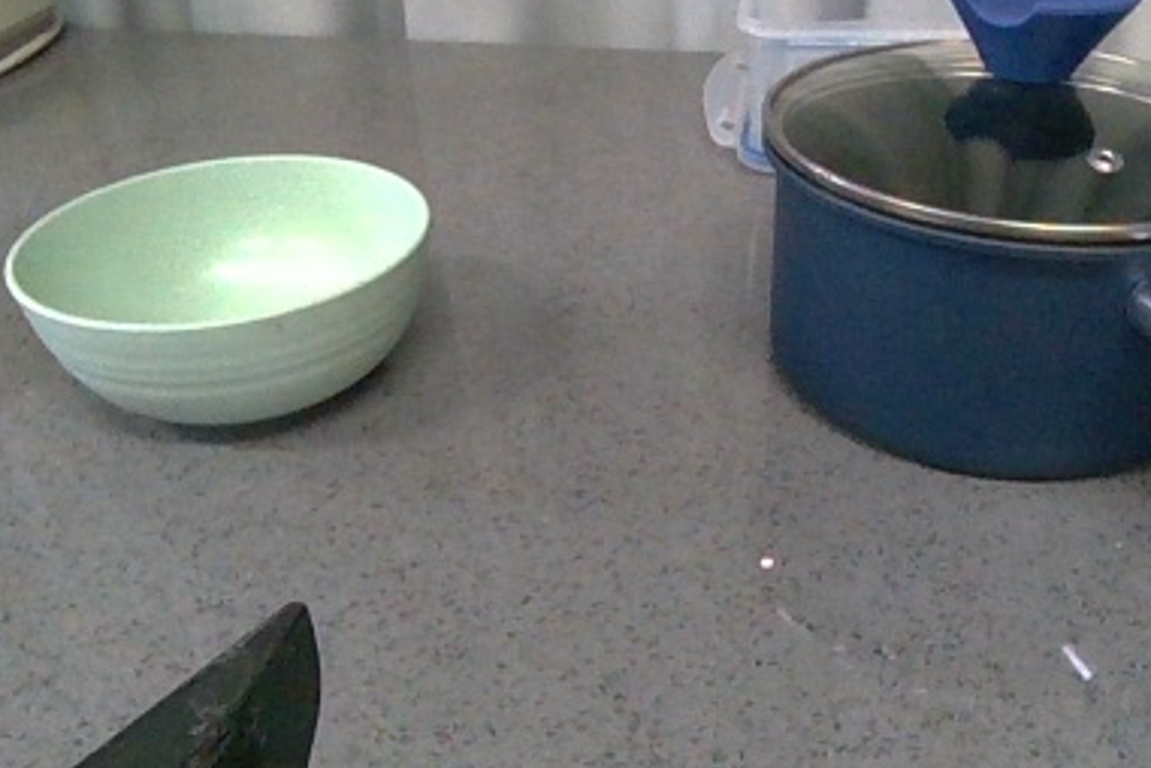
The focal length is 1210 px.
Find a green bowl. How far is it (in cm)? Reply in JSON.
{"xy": [222, 282], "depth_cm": 46.3}
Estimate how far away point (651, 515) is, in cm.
36.7
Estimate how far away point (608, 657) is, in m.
0.32
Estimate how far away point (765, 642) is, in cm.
32.2
